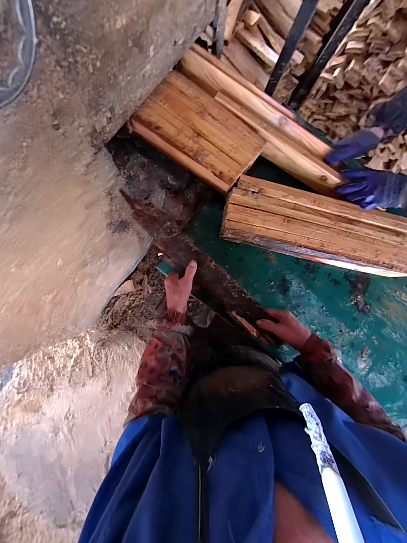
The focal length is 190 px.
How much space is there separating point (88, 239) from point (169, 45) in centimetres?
52.0

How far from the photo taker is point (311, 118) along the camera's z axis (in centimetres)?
130.3

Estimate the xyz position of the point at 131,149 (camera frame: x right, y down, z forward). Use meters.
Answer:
(-0.201, -0.340, 0.539)

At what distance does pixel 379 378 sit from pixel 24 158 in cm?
101.0

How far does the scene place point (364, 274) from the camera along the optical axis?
0.607m

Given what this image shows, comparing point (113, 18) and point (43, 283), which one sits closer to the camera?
point (113, 18)

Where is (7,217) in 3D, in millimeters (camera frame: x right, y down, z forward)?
(-348, -95, 344)

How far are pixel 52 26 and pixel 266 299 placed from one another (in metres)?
0.630

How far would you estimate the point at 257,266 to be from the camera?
22.70 inches

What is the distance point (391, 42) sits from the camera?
34.99 inches

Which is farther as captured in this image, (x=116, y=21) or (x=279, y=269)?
(x=279, y=269)

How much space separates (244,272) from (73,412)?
1551 millimetres

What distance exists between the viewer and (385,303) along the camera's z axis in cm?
61.2

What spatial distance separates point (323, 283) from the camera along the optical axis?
0.593 metres

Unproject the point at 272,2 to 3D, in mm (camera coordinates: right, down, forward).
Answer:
(388, -1513, 1089)

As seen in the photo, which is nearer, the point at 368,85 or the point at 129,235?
the point at 129,235

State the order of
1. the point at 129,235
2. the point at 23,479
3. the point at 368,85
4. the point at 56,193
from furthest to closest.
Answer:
the point at 23,479 → the point at 368,85 → the point at 129,235 → the point at 56,193

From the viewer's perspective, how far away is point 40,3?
8.88 inches

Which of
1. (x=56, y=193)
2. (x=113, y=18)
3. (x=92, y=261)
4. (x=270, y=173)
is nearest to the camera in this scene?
(x=113, y=18)

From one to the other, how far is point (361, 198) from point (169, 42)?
59.3 cm

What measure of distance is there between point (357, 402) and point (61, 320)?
3.147ft

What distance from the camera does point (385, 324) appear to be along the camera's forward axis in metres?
0.609

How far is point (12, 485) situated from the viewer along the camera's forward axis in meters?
1.216
